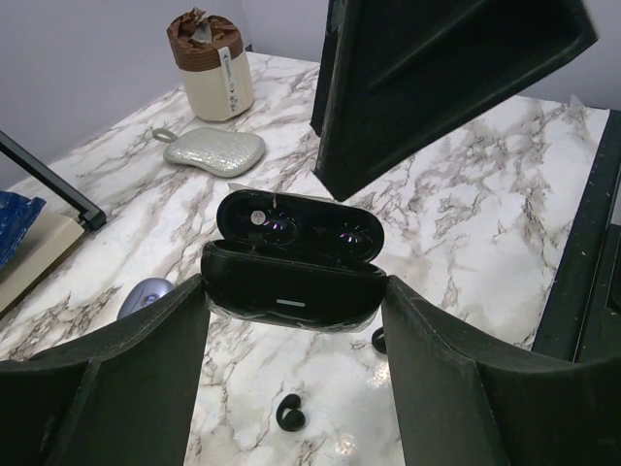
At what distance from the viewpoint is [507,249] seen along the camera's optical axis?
0.379 meters

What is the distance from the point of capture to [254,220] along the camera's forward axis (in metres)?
0.142

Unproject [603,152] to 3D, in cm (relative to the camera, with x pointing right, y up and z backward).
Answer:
(35.8, 10.5, -46.4)

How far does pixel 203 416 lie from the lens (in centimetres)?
30.3

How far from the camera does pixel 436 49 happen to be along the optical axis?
0.336 ft

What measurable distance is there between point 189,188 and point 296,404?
33.2 cm

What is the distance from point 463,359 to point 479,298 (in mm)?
304

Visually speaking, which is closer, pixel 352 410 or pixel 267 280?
pixel 267 280

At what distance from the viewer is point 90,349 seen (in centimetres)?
7.7

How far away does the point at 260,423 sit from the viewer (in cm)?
29.4

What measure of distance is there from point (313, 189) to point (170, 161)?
0.736 feet

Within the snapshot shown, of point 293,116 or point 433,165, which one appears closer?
point 433,165

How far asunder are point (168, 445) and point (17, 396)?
6.2 centimetres

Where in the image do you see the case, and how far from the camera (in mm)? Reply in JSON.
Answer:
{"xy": [291, 262], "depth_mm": 128}

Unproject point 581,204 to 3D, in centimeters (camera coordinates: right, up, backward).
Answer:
(29.4, 3.6, -41.1)

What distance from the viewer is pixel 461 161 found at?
1.586 ft

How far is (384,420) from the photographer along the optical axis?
284 mm
